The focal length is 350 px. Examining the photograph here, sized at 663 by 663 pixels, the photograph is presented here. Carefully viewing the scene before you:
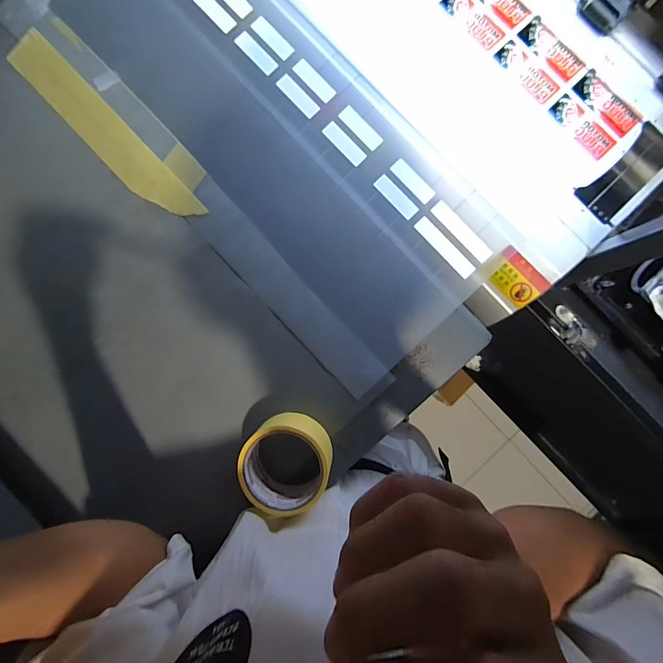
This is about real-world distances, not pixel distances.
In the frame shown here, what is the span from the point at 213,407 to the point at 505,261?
360mm

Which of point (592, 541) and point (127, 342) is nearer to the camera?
point (592, 541)

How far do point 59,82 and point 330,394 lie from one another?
470mm

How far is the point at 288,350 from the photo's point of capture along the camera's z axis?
1.288ft

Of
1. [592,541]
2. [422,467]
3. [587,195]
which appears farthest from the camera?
[422,467]

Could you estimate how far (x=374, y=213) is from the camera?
1.254ft

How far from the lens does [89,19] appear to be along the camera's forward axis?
1.312 ft

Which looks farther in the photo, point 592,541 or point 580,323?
point 580,323

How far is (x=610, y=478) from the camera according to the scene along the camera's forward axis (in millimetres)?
533

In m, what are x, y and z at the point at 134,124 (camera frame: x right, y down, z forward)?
(-0.222, -0.234, 0.400)

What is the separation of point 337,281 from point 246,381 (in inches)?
6.02

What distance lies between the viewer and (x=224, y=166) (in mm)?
394

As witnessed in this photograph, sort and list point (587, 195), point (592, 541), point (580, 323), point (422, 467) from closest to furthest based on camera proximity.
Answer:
1. point (592, 541)
2. point (587, 195)
3. point (580, 323)
4. point (422, 467)

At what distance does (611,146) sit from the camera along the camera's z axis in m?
0.379

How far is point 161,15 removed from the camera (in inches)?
15.55

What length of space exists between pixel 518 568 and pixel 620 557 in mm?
235

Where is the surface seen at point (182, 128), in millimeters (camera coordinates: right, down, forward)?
(-167, -227, 396)

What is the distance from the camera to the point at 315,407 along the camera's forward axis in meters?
0.392

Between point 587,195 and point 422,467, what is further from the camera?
point 422,467

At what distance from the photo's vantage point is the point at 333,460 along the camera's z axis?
395 mm

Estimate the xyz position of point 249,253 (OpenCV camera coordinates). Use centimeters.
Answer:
(-9.0, -8.6, 39.1)

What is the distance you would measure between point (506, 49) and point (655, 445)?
494 mm

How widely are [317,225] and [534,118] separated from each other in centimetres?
25.9
